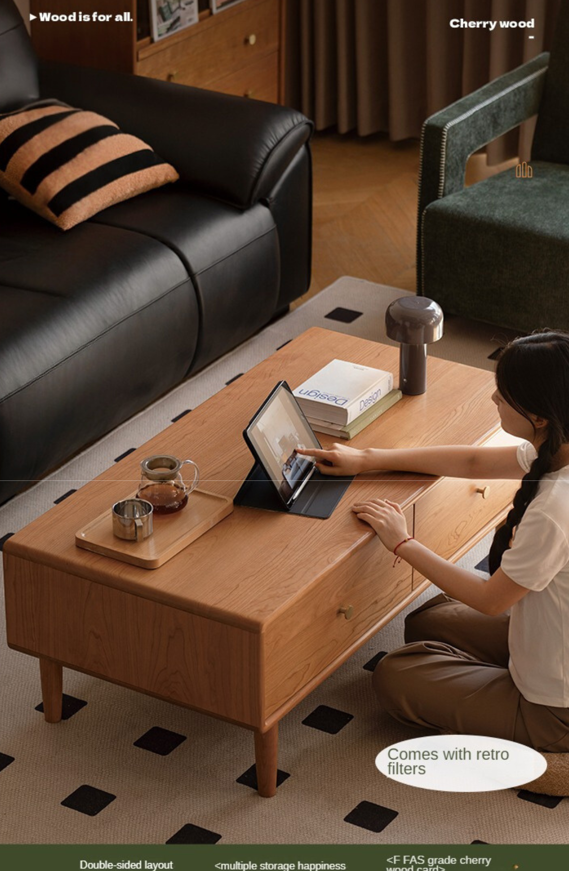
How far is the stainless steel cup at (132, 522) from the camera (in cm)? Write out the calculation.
Endpoints: (132, 498), (132, 541)
True size ≈ 7.8 cm
Apparent size = 541 - 498 = 43 px
Focal length ≈ 2210 px
Distance = focal length × true size / apparent size = 2210 × 7.8 / 43 = 400.9 cm
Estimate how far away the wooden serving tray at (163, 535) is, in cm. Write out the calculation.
Endpoints: (75, 544), (233, 507)
True size ≈ 29.1 cm
Apparent size = √((233 - 75)² + (544 - 507)²) = 162 px
Distance = focal length × true size / apparent size = 2210 × 29.1 / 162 = 397.0 cm
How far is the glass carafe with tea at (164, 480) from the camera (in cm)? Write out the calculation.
Endpoints: (139, 484), (197, 484)
True size ≈ 10.7 cm
Apparent size = 197 - 139 = 58 px
Distance = focal length × true size / apparent size = 2210 × 10.7 / 58 = 407.7 cm
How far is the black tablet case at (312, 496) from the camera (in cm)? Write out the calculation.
Endpoints: (242, 483), (341, 499)
True size ≈ 18.7 cm
Apparent size = √((341 - 242)² + (499 - 483)²) = 100 px
Distance = focal length × true size / apparent size = 2210 × 18.7 / 100 = 413.3 cm
